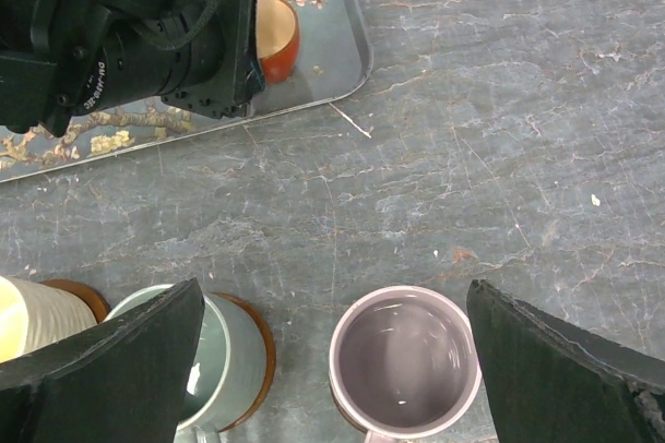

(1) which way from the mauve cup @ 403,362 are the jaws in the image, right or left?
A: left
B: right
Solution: A
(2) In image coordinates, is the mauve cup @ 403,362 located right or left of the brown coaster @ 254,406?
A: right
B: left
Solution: A
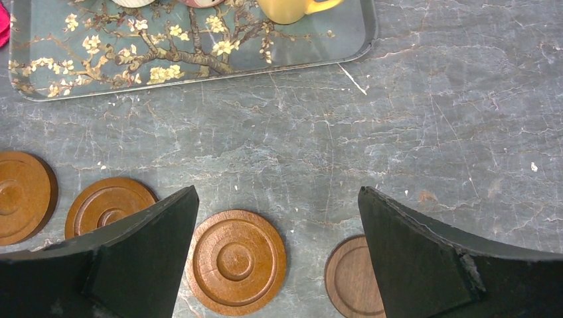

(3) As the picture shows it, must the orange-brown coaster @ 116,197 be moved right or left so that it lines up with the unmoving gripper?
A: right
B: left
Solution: A
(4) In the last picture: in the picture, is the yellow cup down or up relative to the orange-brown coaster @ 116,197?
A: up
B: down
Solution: A
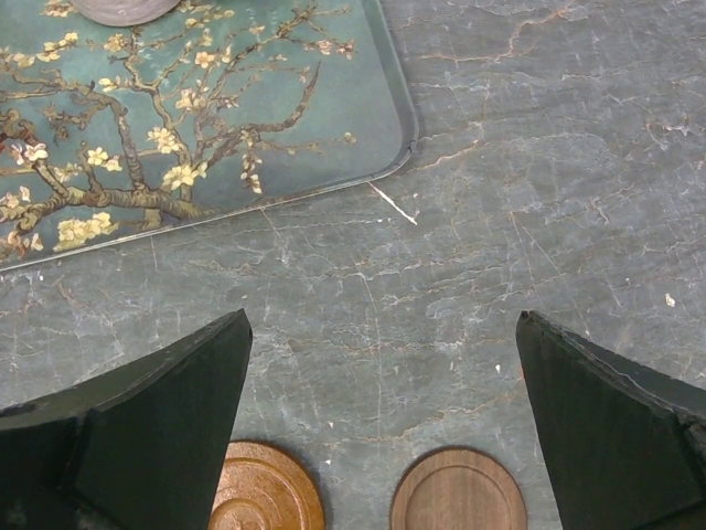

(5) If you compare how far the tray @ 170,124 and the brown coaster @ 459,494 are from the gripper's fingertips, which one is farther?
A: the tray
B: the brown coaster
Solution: A
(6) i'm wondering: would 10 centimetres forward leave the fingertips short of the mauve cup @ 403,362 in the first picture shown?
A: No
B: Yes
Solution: A
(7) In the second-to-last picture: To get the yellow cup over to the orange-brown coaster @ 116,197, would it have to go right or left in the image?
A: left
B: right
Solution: A
